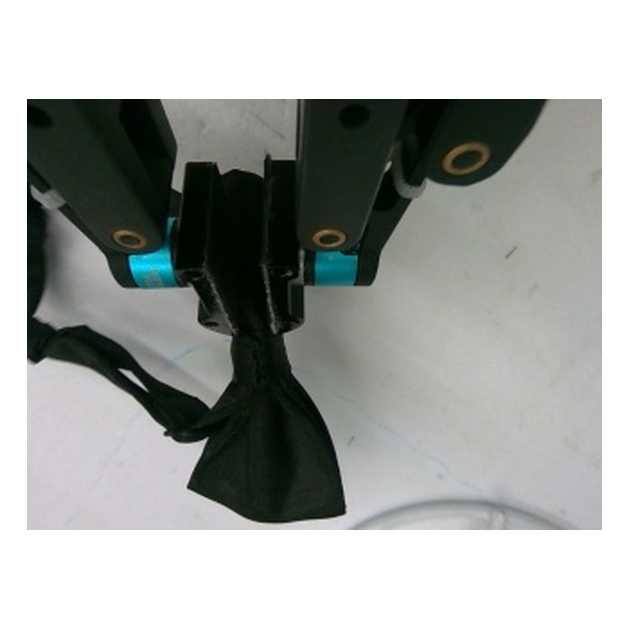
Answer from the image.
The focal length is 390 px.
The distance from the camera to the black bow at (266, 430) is 9.0 cm.
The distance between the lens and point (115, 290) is 13.8 cm.
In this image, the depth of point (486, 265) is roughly 13.2 cm.
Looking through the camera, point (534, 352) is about 13.9 cm away.
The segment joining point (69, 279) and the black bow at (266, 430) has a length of 10.0 cm.
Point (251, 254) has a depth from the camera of 9.4 cm.
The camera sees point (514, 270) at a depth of 13.2 cm.
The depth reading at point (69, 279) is 13.8 cm.
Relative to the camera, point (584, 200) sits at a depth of 12.6 cm.
